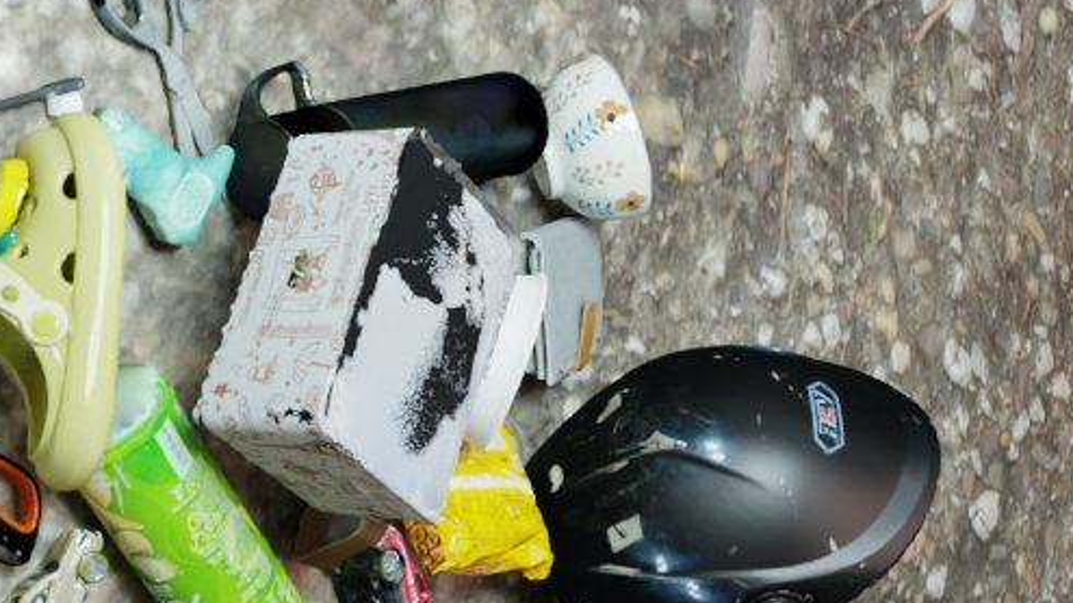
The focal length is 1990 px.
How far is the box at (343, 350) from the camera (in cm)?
108.3
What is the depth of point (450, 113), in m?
1.153
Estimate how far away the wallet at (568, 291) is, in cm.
135.0
